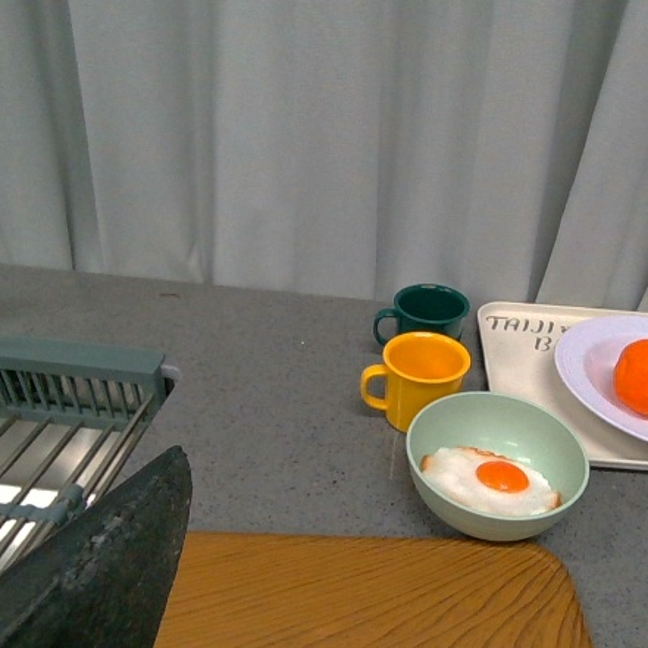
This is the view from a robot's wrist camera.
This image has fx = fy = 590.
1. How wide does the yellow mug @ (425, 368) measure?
approx. 3.5 inches
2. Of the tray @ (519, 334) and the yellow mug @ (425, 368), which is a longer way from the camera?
the tray
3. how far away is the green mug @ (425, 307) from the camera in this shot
approx. 24.2 inches
